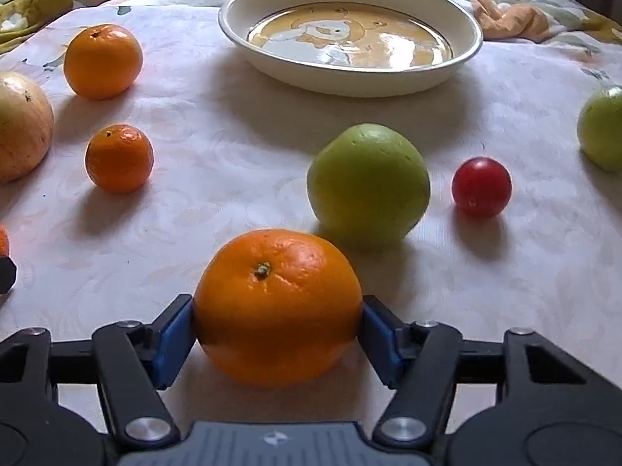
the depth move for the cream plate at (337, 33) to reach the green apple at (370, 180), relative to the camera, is closer
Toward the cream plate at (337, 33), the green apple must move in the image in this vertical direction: up.
